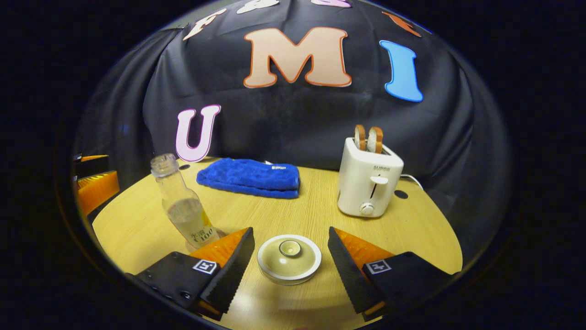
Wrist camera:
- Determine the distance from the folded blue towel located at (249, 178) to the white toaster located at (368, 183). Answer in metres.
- Best guess: 0.338 m.
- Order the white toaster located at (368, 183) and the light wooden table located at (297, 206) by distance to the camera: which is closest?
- The white toaster is closer.
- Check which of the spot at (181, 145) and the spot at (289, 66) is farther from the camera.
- The spot at (181, 145) is more distant.
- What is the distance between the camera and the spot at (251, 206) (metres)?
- I'd say 0.365 m.
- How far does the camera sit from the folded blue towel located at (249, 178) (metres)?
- It's 0.444 m away.
